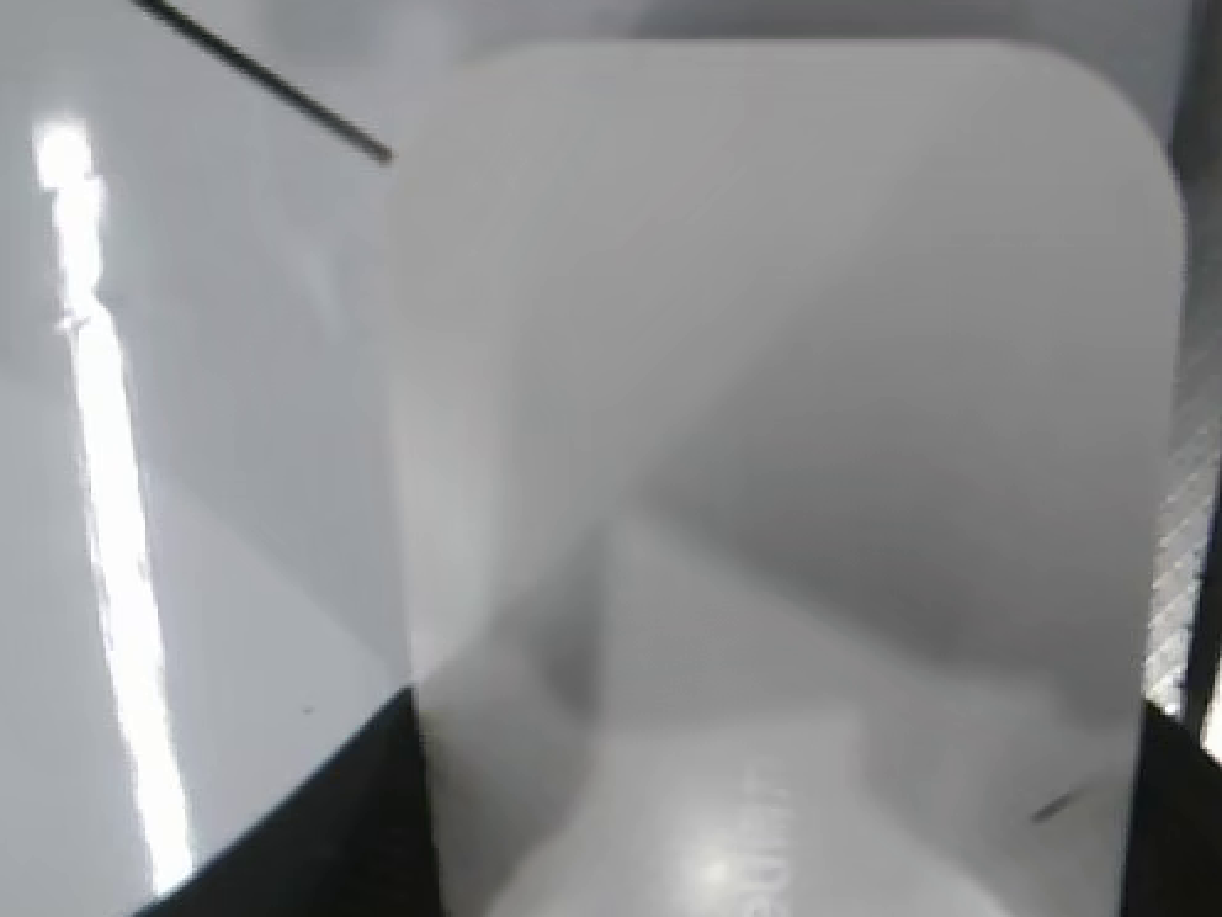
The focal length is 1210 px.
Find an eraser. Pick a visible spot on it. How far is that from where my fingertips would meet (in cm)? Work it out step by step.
Where the fingertips would meet: at (767, 760), depth ≈ 12.1 cm
Eraser: at (774, 454), depth ≈ 9.5 cm
Ahead = object depth - fingertip depth = 9.5 - 12.1 = -2.6 cm
Right of the fingertips ≈ 0.1 cm
Down from the fingertips ≈ -3.0 cm
Total distance = √(ahead² + right² + down²) = √((-2.6)² + 0.1² + (-3.0)²) = 4.0 cm
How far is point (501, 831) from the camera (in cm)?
10.8
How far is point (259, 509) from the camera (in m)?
0.14
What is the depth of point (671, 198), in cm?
9.1
